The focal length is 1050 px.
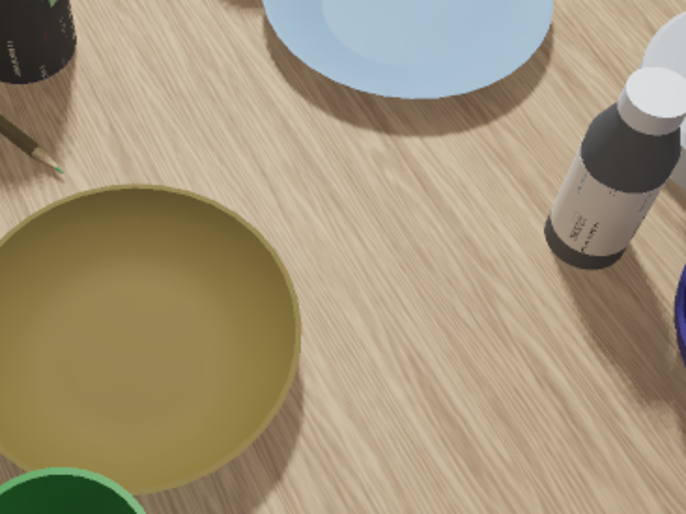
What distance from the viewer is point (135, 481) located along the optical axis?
48.7cm

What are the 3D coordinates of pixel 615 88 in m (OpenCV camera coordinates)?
(0.164, -0.103, 0.666)

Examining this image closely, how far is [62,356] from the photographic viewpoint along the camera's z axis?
0.537 metres

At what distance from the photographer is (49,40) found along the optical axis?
0.609 metres

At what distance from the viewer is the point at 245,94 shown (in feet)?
2.107

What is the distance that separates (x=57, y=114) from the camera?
24.52 inches

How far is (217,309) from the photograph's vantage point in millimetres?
558

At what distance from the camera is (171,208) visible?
0.567 metres

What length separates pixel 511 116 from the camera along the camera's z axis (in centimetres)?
64.9

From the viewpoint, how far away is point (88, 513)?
0.439m
